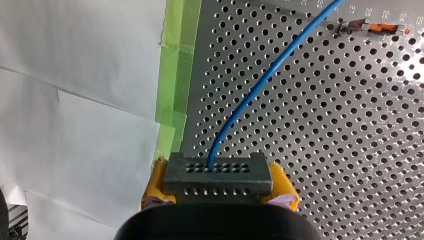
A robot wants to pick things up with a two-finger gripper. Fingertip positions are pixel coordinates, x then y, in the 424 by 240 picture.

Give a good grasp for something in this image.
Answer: [[374, 47], [383, 11]]

